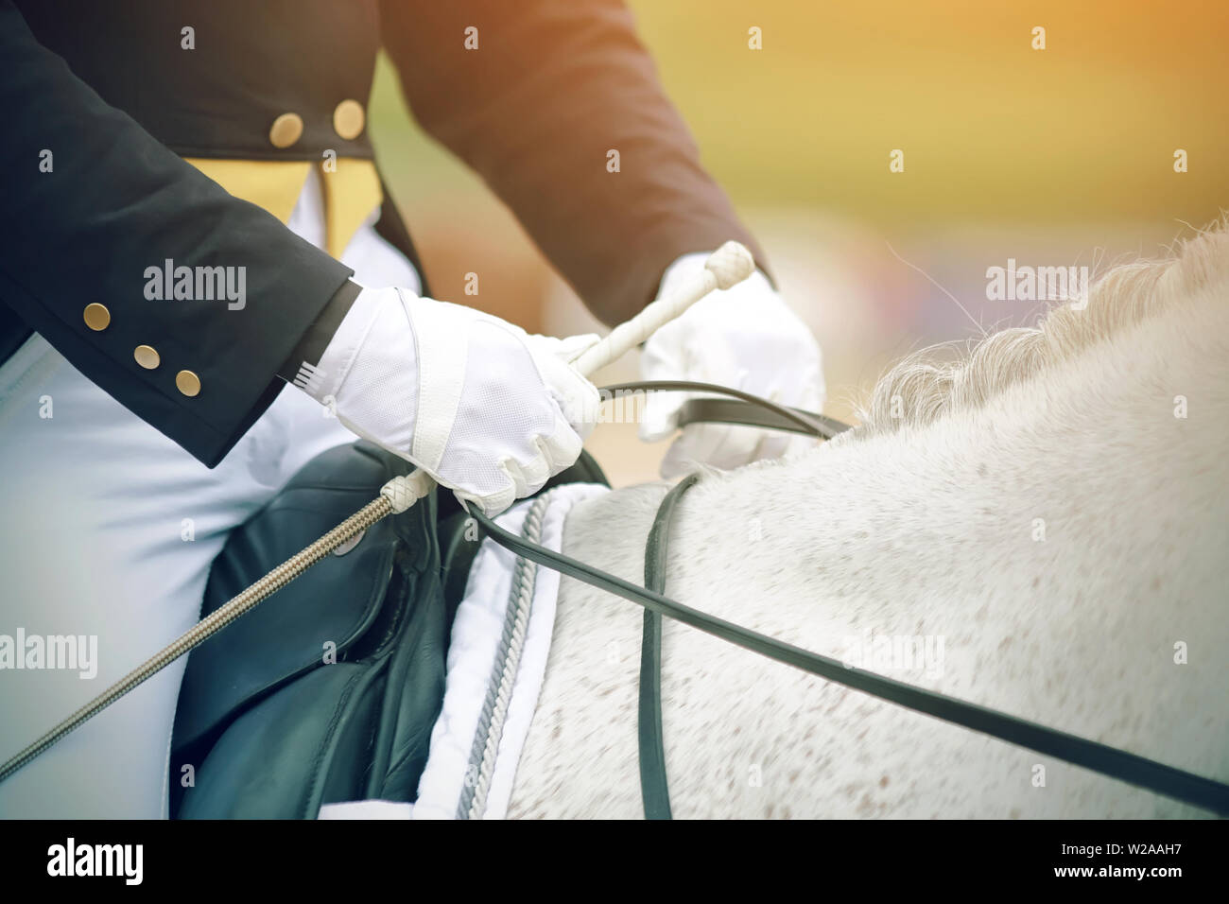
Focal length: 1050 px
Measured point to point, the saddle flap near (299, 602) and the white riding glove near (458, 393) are 156 millimetres apart.
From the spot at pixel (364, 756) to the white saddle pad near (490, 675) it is 75 millimetres.
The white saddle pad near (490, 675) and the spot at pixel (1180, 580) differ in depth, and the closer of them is the spot at pixel (1180, 580).
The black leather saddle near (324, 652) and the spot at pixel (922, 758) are 308 millimetres apart.
